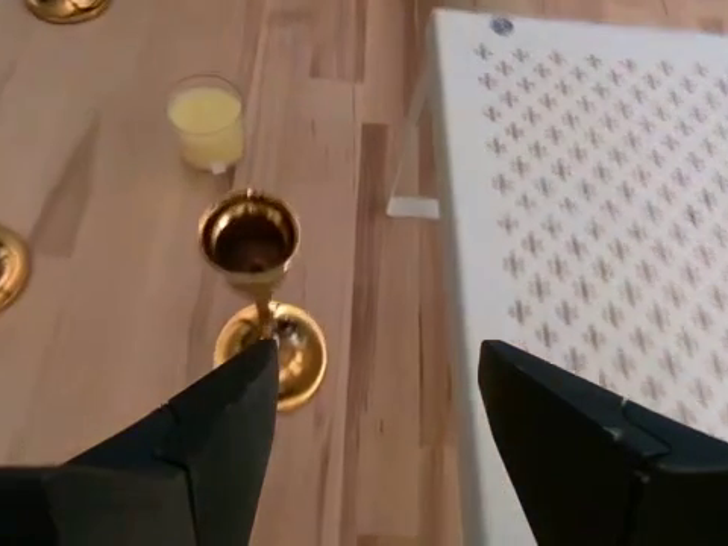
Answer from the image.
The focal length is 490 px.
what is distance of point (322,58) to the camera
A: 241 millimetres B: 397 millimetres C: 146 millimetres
B: 397 millimetres
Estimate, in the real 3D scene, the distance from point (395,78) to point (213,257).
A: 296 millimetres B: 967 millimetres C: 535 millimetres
A: 296 millimetres
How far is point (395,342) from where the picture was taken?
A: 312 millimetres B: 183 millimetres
A: 312 millimetres
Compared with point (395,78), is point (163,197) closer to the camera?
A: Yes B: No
A: Yes
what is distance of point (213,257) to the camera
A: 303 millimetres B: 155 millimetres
B: 155 millimetres
